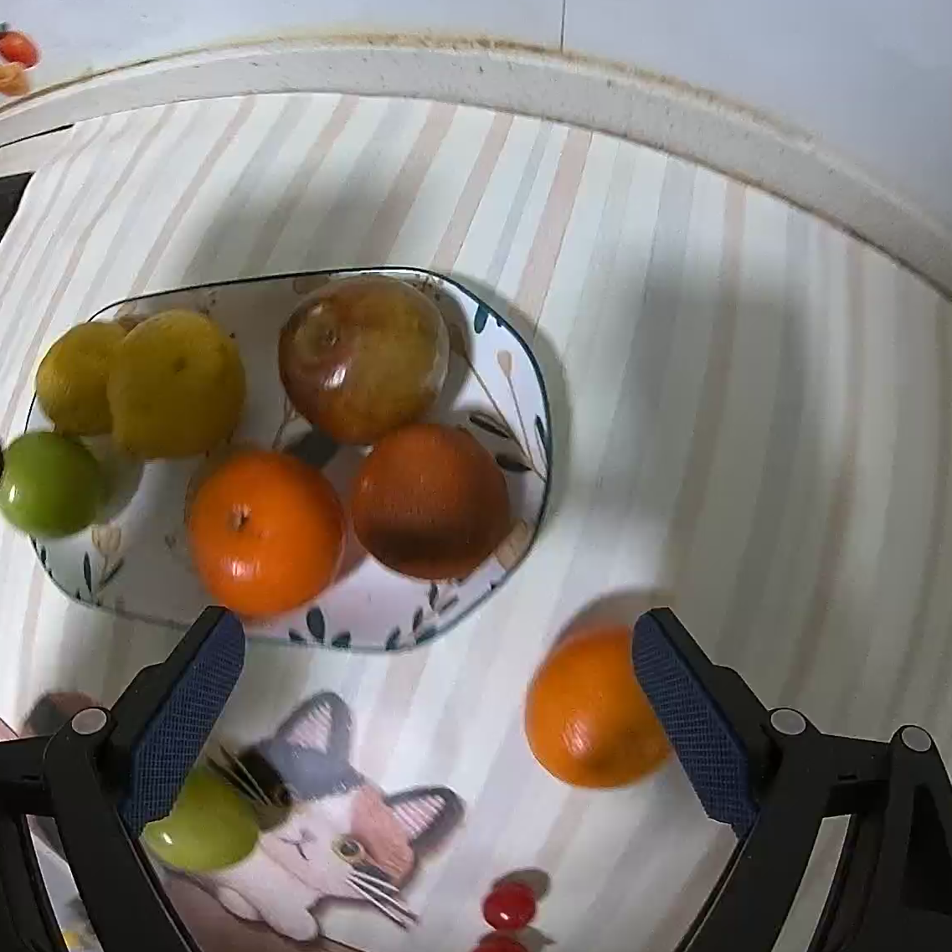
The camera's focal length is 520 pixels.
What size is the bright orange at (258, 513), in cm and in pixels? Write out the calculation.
Real span ≈ 5.9 cm
Edge pixels: (234, 455), (297, 604)
Span in pixels = sqrt((297 - 234)^2 + (604 - 455)^2) = 162 px
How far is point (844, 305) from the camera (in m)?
0.21
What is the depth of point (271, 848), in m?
0.20
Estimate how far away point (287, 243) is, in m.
0.25
